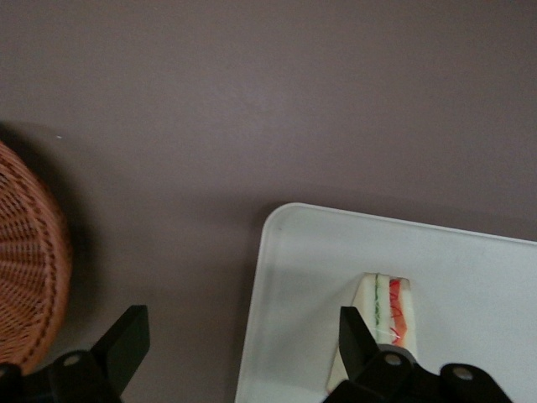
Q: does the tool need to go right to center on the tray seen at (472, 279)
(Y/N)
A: Y
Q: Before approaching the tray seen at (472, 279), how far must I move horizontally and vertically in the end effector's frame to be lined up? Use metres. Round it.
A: right: 0.22 metres; down: 0.05 metres
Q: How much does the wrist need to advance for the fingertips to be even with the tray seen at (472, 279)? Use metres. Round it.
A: roughly 0.17 metres
